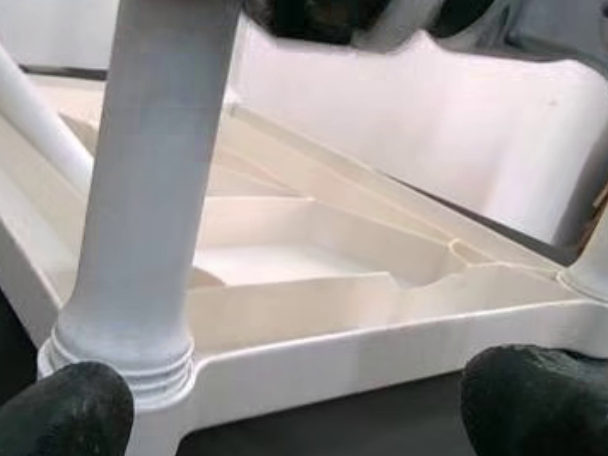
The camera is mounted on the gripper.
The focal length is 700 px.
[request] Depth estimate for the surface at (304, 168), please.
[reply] Estimated at 23.8 inches.
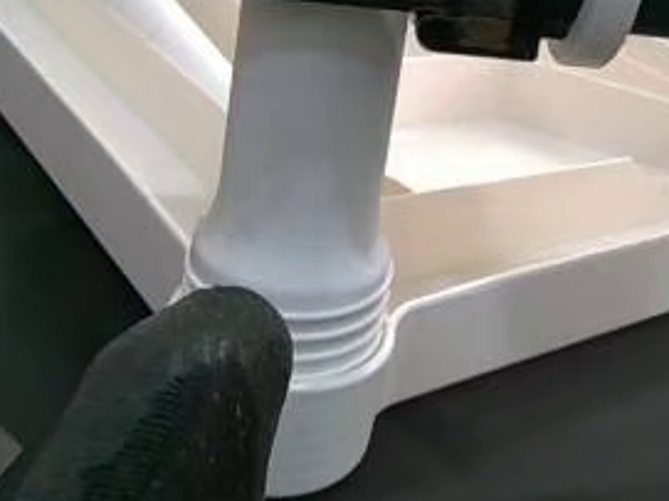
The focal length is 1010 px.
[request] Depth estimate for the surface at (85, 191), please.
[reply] Estimated at 13.2 inches.
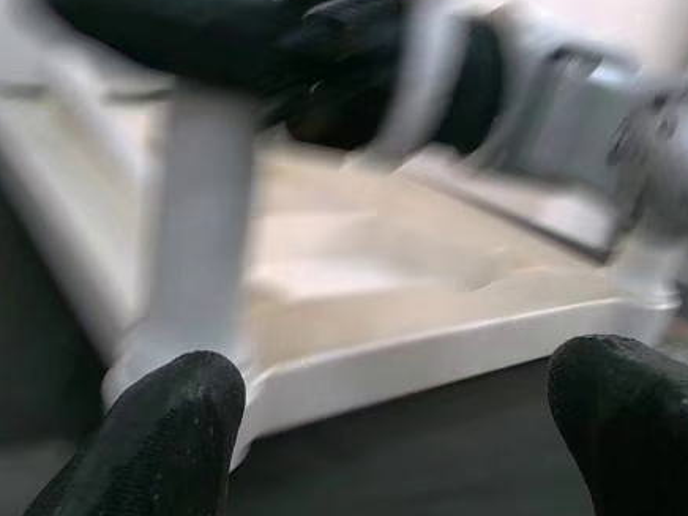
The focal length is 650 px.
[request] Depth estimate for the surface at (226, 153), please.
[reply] Estimated at 8.6 inches.
